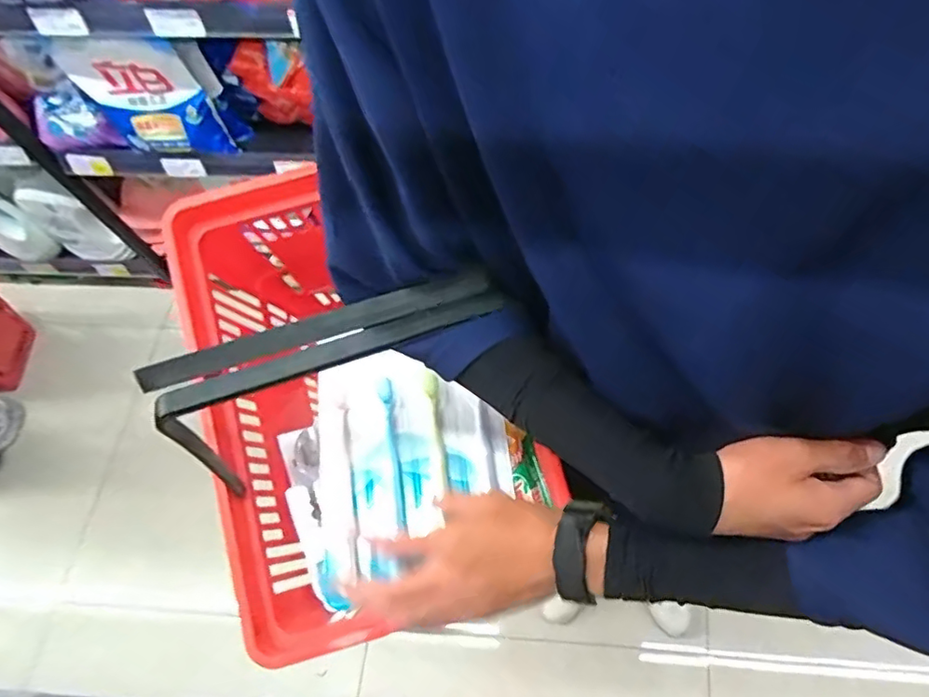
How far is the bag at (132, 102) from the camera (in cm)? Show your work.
Edge pixels: (49, 40), (236, 150)
Physical span ~ 42.6 cm
Span in pixels = sqrt((236 - 49)**2 + (150 - 40)**2) = 217 px
Focal length ~ 580 px
Depth = focal length * physical span / span in pixels = 580 * 42.6 / 217 = 113.9 cm
